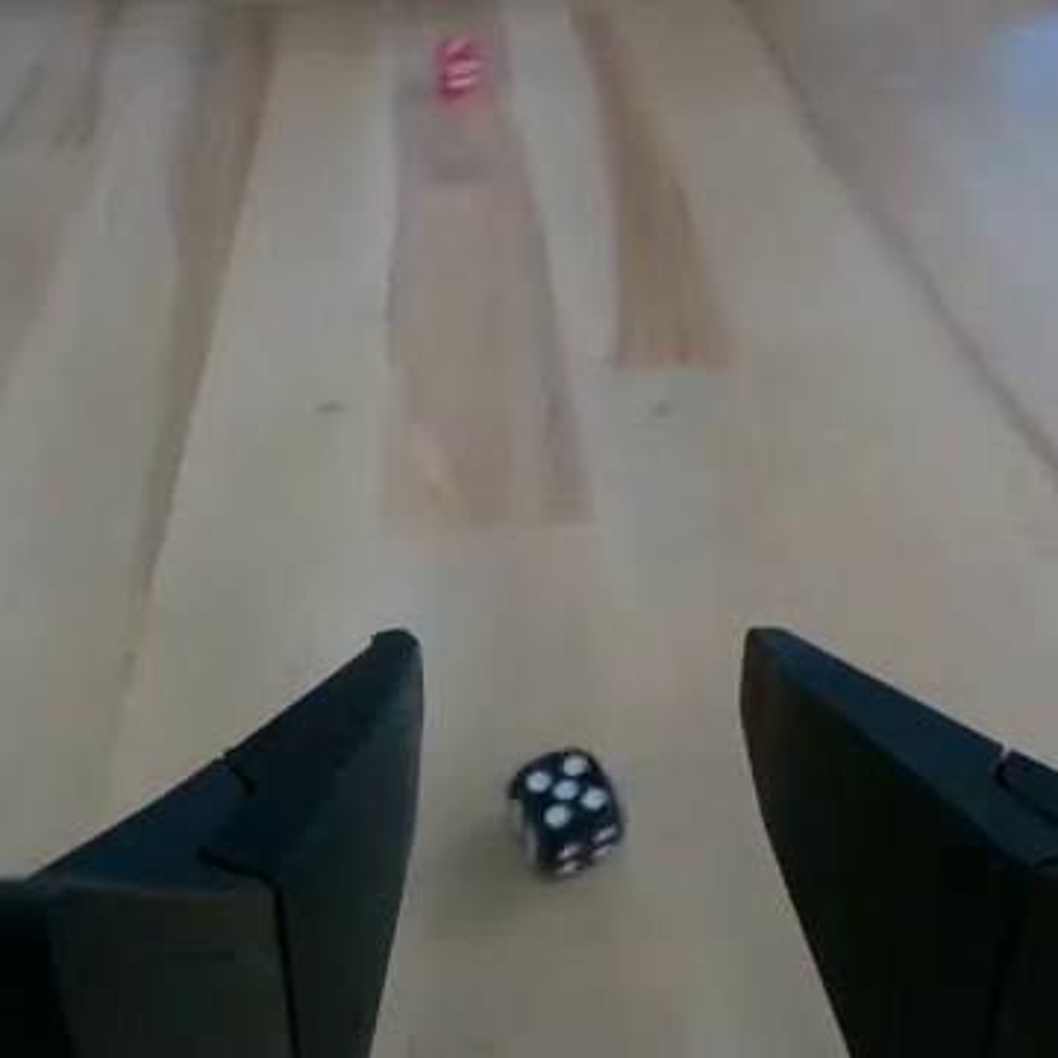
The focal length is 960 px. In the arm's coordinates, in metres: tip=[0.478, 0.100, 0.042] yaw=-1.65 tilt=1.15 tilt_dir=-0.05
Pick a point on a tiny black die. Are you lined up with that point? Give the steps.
Tiny black die: at (565, 815)
Going straight down, the gripper lands at: (602, 864)
Gap right in the image ≈ -0.005 m
Gap up in the image ≈ 0.005 m
Image right, in the arm's axes = (cos(yaw), sin(yaw)) = (cos(-1.65), sin(-1.65)) = (-0.079, -0.997)
Image up, in the arm's axes = (-sin(yaw), cos(yaw)) = (0.997, -0.079)
Move = gap right × image right + gap up × image up = -0.005 × (-0.079, -0.997) + 0.005 × (0.997, -0.079) = (0.005, 0.005) m
Goal = tip + move = (0.478, 0.100) + (0.005, 0.005) = (0.483, 0.105) m
Length of the move = √(0.005² + 0.005²) = 0.007 m
Lined up (within 0.02 m)? 0.007 < 0.02, so yes
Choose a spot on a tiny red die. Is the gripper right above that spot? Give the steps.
Tiny red die: at (456, 63)
Going straight down, the gripper lands at: (602, 864)
Gap right in the image ≈ -0.033 m
Gap up in the image ≈ 0.286 m
Image right, in the arm's axes = (cos(yaw), sin(yaw)) = (cos(-1.65), sin(-1.65)) = (-0.079, -0.997)
Image up, in the arm's axes = (-sin(yaw), cos(yaw)) = (0.997, -0.079)
Move = gap right × image right + gap up × image up = -0.033 × (-0.079, -0.997) + 0.286 × (0.997, -0.079) = (0.288, 0.010) m
Goal = tip + move = (0.478, 0.100) + (0.288, 0.010) = (0.766, 0.110) m
Length of the move = √(0.288² + 0.010²) = 0.288 m
Lined up (within 0.02 m)? 0.288 ≥ 0.02, so no
